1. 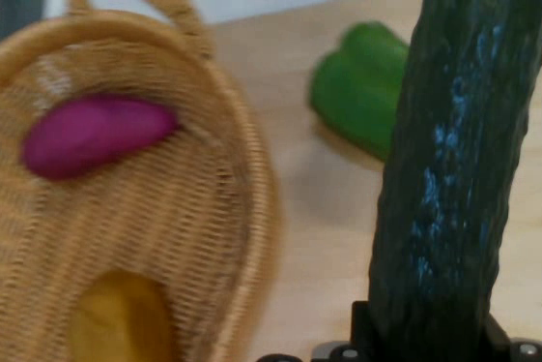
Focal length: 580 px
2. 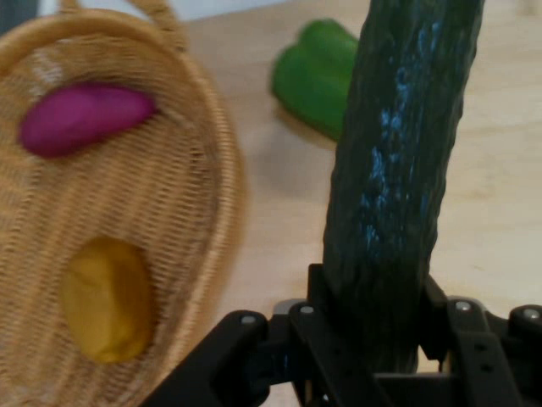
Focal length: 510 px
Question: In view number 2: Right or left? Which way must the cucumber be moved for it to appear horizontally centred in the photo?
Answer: left

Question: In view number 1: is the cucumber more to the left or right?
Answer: right

